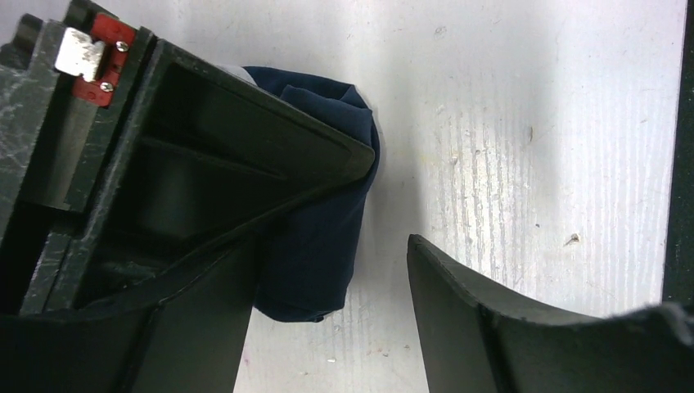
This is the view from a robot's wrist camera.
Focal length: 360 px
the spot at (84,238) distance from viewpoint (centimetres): 8.7
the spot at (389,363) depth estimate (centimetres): 17.4
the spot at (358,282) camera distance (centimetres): 16.9
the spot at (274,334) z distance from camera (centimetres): 17.8
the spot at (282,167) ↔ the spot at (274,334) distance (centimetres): 10.0
